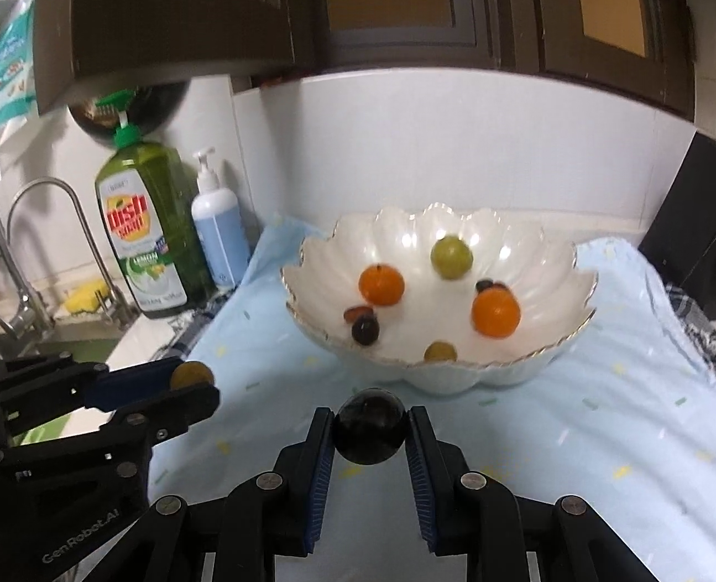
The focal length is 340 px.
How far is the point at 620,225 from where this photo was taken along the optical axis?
407 millimetres

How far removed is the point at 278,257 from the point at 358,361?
0.261m

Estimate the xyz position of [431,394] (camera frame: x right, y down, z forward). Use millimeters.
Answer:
(57, 80, 250)

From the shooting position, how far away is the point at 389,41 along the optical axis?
0.432 m

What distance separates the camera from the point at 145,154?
1.021 feet

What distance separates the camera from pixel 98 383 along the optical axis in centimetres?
11.7

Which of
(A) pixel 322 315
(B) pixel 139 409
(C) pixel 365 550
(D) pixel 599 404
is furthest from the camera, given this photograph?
(A) pixel 322 315

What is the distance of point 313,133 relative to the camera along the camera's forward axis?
38.7 cm

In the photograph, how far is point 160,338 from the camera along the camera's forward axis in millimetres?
362

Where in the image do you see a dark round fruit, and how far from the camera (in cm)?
[371,434], 10.4 cm

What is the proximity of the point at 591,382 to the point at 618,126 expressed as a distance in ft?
1.221

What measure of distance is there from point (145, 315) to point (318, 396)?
298mm

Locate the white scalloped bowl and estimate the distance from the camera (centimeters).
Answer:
(575, 320), 22.3 centimeters

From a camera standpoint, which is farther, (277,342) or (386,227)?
(386,227)

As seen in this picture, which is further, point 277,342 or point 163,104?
point 163,104

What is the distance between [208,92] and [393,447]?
447mm

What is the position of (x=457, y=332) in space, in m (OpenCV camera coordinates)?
(0.092, 0.038, 0.303)

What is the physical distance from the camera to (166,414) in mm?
117

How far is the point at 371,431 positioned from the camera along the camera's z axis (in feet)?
0.341
